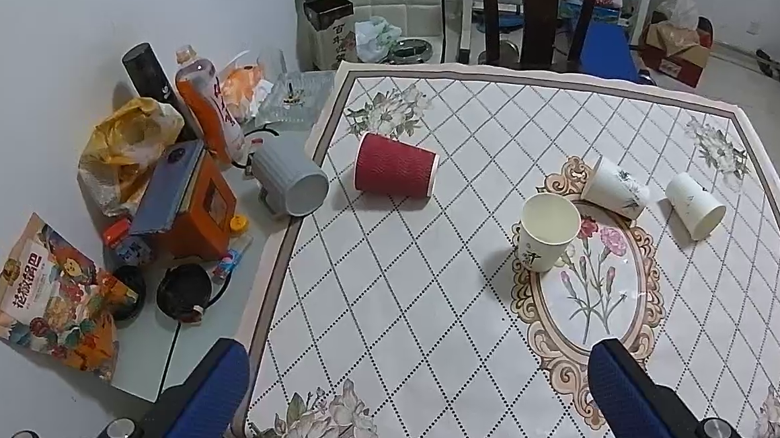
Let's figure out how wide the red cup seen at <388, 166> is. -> 7.6 centimeters
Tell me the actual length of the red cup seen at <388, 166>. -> 10.8 centimeters
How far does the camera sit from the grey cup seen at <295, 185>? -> 54.4 centimeters
